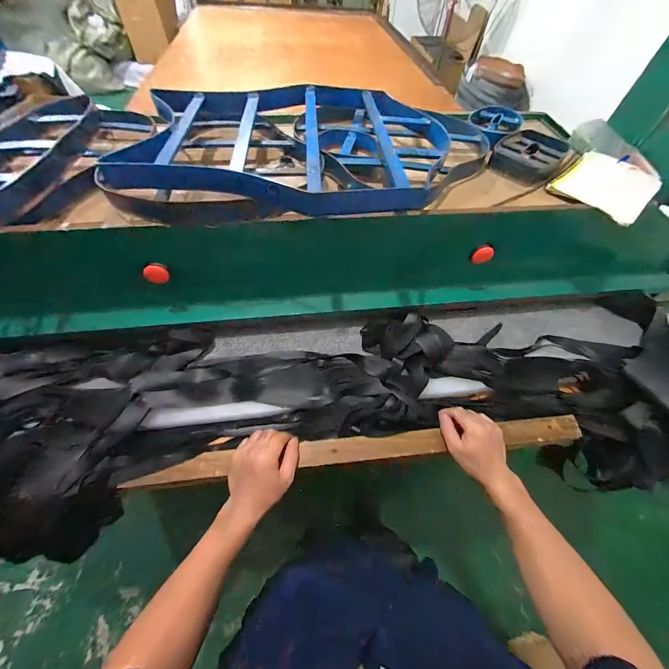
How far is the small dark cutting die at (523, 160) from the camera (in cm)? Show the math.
Edge pixels: (495, 145), (559, 168)
True size ≈ 13.3 cm
Size in pixels = √((559 - 495)² + (168 - 145)²) = 68 px
Focal length ≈ 290 px
Distance from the camera = focal length × true size / size in pixels = 290 × 13.3 / 68 = 56.7 cm
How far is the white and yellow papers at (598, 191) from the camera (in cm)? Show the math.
Edge pixels: (546, 189), (661, 183)
True size ≈ 21.4 cm
Size in pixels = √((661 - 546)² + (189 - 183)²) = 115 px
Distance from the camera = focal length × true size / size in pixels = 290 × 21.4 / 115 = 54.0 cm
